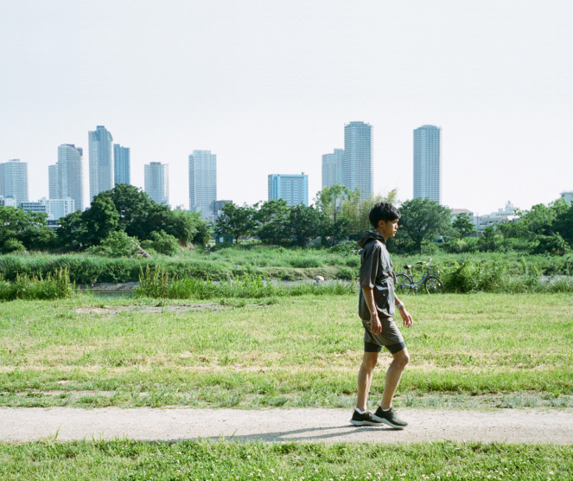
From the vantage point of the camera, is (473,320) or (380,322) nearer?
(380,322)

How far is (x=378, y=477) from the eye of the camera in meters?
3.71

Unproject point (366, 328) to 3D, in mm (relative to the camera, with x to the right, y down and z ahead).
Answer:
(674, 736, 4917)

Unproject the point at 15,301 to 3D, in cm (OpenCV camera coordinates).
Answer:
(-730, 165, 1612)

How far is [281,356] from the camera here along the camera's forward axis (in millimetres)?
8036

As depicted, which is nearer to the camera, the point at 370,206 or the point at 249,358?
the point at 249,358

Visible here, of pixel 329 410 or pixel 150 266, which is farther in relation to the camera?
pixel 150 266

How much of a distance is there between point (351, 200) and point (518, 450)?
51.1 meters

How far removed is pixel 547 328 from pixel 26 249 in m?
45.5

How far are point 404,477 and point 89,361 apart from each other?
5.31m

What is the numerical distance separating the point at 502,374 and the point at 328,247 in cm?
4231

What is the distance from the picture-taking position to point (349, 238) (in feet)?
165

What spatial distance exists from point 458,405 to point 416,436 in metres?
1.10

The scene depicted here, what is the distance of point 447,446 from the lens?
4.30m

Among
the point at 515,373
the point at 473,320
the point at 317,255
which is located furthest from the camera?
the point at 317,255

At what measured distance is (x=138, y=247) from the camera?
4219 cm

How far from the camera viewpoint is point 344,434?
4703mm

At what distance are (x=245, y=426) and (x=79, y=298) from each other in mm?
13092

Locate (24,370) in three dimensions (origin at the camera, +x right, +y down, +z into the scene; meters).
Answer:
(-3.19, 1.59, 7.26)

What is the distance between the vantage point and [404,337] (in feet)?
29.9

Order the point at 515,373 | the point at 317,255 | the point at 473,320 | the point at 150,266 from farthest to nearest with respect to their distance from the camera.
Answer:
the point at 317,255, the point at 150,266, the point at 473,320, the point at 515,373

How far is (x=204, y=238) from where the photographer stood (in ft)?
184

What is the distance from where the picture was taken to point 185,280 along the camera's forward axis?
17.5m
